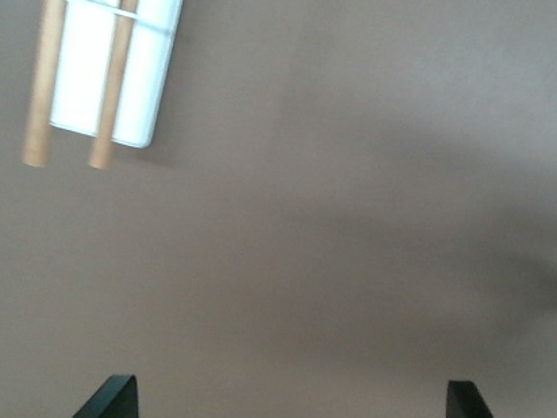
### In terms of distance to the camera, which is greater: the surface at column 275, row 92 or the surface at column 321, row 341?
the surface at column 321, row 341

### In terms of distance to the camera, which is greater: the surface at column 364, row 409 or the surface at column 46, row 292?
the surface at column 364, row 409

